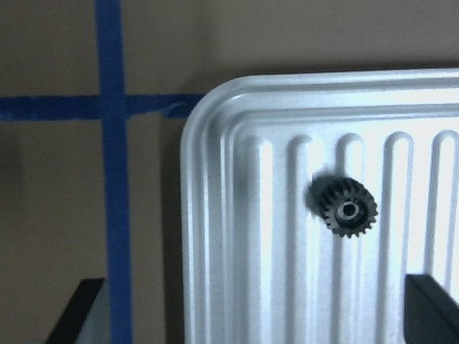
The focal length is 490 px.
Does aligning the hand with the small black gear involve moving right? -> yes
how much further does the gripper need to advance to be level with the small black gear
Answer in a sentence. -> Looking down the gripper's axis, the fingertips are behind the small black gear by 3.6 centimeters.
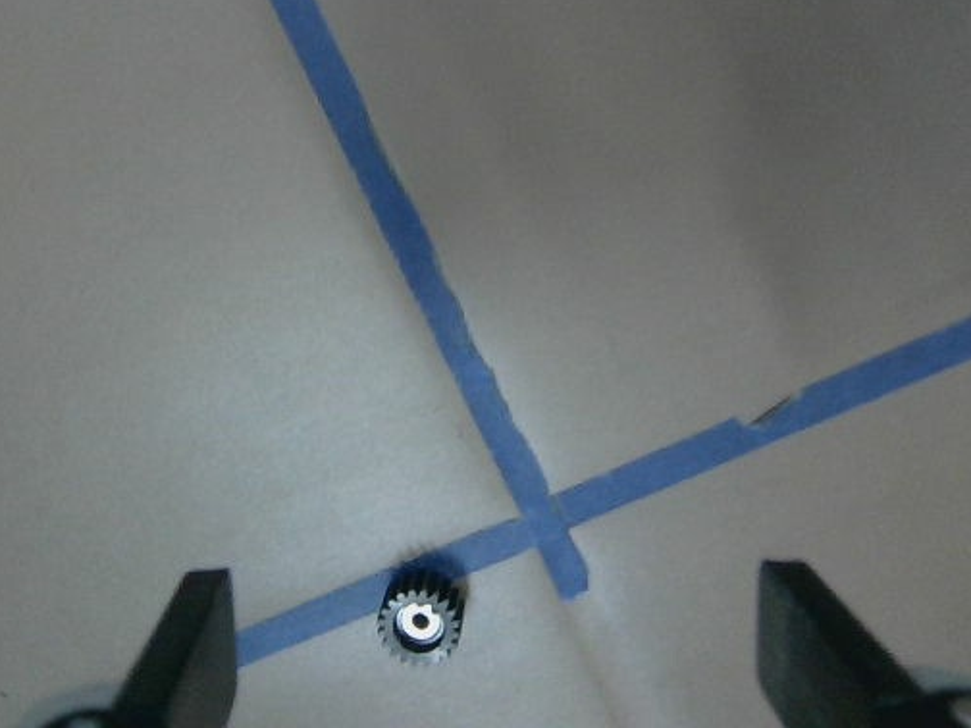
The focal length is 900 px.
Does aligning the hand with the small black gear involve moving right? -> no
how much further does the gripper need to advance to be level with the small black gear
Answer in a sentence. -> Looking down the gripper's axis, the fingertips are behind the small black gear by 6.9 centimeters.
